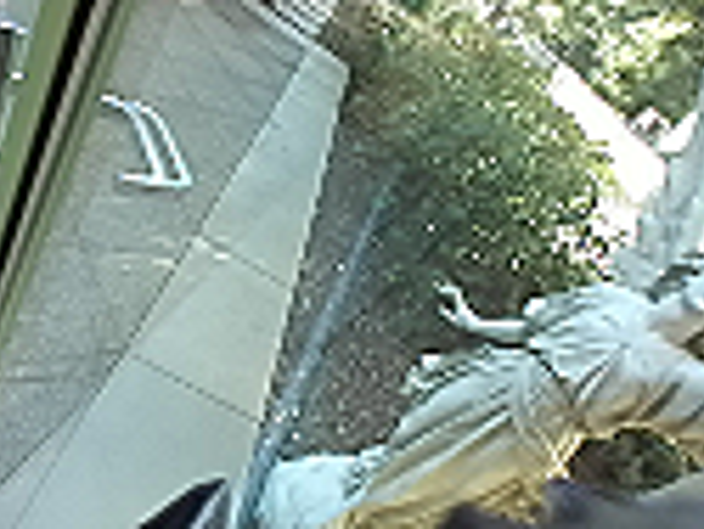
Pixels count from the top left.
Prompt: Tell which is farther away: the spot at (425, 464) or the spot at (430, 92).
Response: The spot at (425, 464) is deeper.

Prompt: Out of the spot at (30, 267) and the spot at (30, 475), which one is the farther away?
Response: The spot at (30, 475) is farther.

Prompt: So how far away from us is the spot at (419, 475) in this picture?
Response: Somewhere near 98.3 centimetres.

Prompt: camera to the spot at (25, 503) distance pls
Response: Its depth is about 103.9 centimetres.

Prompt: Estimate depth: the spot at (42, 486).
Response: 104.7 centimetres, roughly.

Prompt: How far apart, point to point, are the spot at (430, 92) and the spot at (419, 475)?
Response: Around 78.4 centimetres, point to point.

